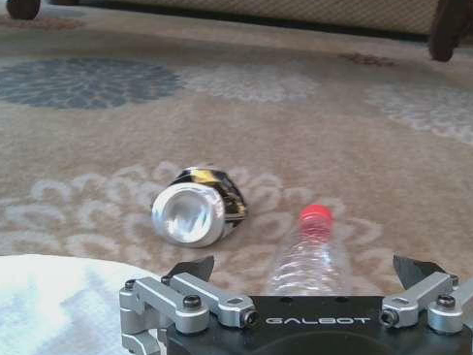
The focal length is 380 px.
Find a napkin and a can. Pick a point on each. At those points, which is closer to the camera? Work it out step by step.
Napkin: at (49, 319), depth ≈ 24.1 cm
Can: at (195, 212), depth ≈ 34.7 cm
Depths: 24.1 < 34.7
Answer: napkin
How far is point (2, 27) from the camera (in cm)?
114.0
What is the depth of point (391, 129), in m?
0.704
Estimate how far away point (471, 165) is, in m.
0.595
